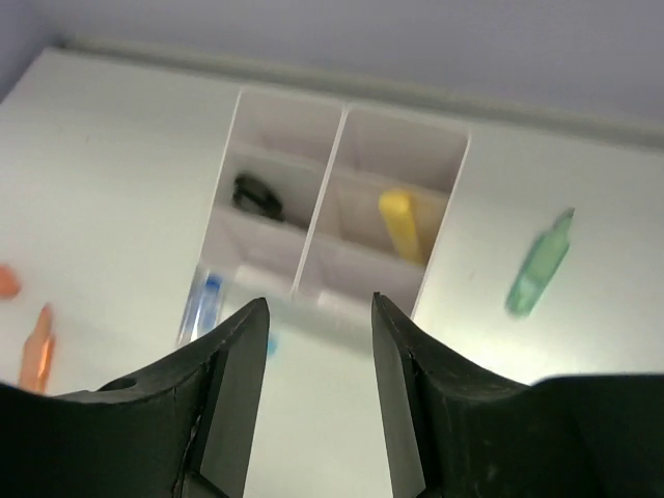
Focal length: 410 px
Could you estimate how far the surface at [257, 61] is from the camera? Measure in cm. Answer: 53.1 centimeters from the camera.
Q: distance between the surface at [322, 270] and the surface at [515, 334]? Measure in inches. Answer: Best guess: 6.9 inches.
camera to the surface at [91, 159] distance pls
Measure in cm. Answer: Around 50.3 centimeters.
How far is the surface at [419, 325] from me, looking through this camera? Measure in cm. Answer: Estimated at 36.5 centimeters.
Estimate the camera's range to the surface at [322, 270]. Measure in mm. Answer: I'd say 360 millimeters.
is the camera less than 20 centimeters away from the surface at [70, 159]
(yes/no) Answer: no
